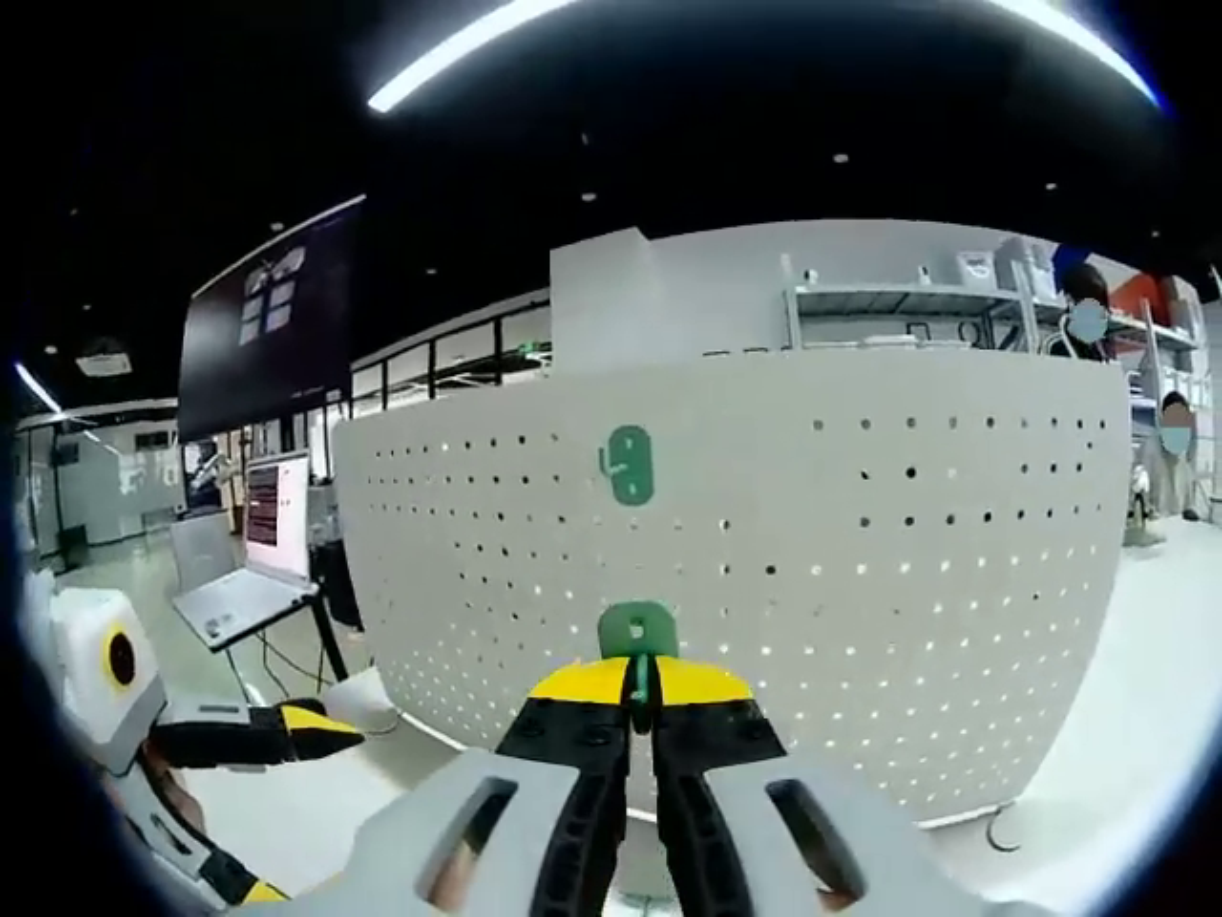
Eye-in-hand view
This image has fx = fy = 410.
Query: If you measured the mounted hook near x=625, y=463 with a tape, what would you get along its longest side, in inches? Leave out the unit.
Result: 1.8
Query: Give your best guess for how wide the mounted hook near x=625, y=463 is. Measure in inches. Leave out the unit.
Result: 1.2
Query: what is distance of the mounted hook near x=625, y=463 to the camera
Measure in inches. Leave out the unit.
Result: 9.2
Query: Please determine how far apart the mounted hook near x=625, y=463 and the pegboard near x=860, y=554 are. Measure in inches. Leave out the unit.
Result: 5.6
